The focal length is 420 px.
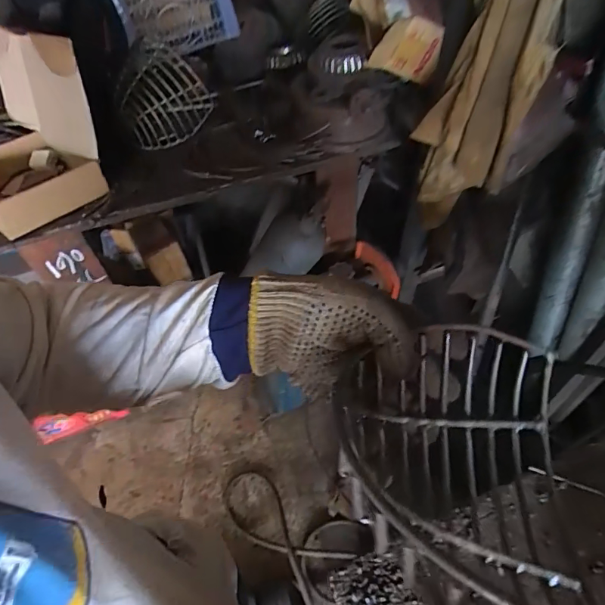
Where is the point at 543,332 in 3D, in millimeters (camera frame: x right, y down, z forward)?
(640, 78, 1134)

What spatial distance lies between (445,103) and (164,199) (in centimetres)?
54.4

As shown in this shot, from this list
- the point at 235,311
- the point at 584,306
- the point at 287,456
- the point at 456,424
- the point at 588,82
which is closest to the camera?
the point at 235,311

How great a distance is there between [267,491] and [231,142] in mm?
953

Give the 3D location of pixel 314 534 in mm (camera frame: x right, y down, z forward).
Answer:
(30, 609, 1150)

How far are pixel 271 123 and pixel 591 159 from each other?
2.321ft

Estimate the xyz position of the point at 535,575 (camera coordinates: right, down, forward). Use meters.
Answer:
(0.150, 0.176, 0.283)

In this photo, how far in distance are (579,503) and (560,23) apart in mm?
588

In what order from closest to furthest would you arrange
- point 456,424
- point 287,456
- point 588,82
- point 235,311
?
point 235,311 → point 456,424 → point 588,82 → point 287,456

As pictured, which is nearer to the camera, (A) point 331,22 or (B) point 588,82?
(B) point 588,82

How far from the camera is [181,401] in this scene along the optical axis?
1.387m

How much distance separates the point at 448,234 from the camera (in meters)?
1.005

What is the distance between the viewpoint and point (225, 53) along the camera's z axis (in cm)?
108.0

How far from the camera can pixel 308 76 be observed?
0.881m

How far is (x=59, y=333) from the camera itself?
1.003ft

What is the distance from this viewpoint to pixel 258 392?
4.633 feet

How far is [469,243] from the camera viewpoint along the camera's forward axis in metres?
1.024

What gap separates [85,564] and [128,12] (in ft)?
3.756

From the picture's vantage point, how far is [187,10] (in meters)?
0.994

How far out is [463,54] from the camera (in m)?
0.626

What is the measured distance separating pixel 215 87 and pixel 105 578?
1181mm

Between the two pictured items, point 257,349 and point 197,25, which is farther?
point 197,25

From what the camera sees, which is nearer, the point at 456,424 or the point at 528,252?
the point at 456,424
